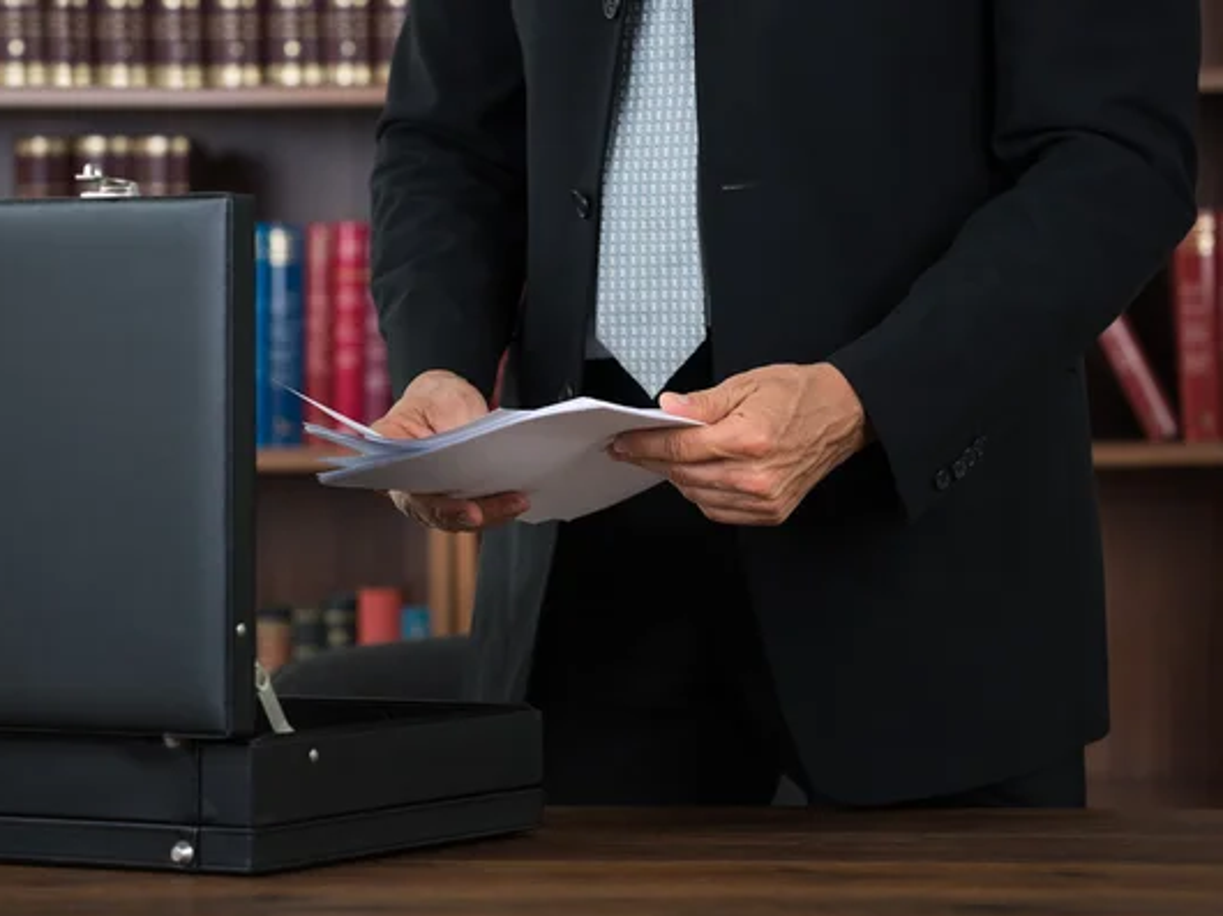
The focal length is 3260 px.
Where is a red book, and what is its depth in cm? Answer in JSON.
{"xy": [1198, 331], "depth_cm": 359.8}
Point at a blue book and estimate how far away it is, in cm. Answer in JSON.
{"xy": [261, 338], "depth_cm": 372.6}
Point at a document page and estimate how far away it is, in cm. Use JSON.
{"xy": [508, 455], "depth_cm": 188.0}
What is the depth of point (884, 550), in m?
2.109
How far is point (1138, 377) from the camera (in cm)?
363.3
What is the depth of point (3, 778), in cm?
175.8
